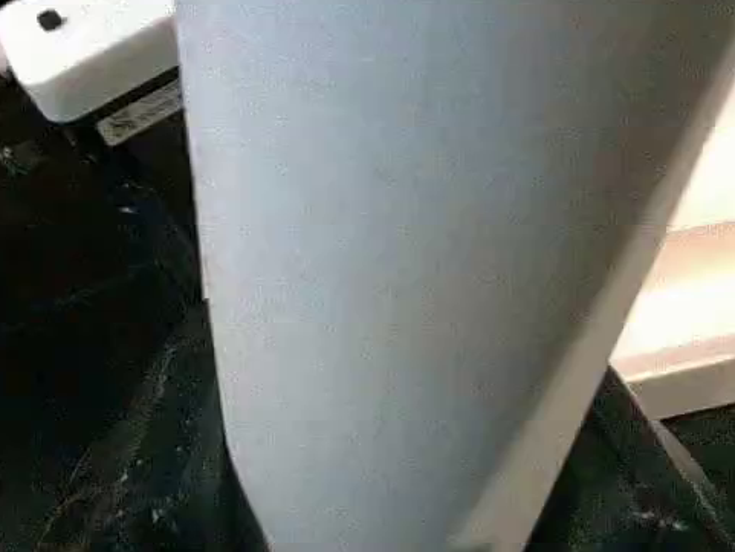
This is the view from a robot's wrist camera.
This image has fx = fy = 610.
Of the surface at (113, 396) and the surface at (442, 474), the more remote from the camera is the surface at (113, 396).
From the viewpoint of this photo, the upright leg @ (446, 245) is 4.7 cm away.
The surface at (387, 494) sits 6.2 cm from the camera.
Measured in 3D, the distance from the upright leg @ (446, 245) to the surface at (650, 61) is 1.8 cm.
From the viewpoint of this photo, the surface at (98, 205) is 28.1 cm away.
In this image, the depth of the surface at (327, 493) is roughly 6.3 cm.
